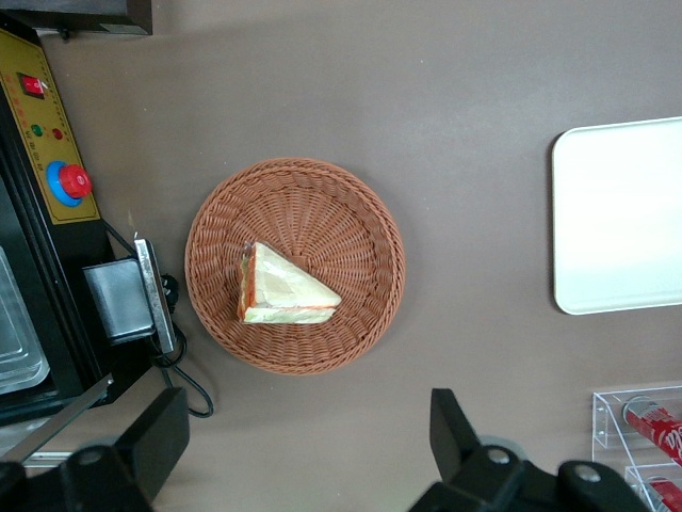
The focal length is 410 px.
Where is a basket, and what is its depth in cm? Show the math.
Position in the image: (295, 266)
Edges: (185, 266), (405, 266)
Apparent span = 405 - 185 = 220 px
Real span: about 29.0 cm
Distance from the camera = focal length * real span / apparent span = 410 * 29.0 / 220 = 54.0 cm
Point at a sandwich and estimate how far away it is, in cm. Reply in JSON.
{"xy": [283, 289], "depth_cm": 51.3}
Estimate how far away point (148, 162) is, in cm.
57.5
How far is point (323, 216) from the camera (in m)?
0.571
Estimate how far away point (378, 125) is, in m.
0.566
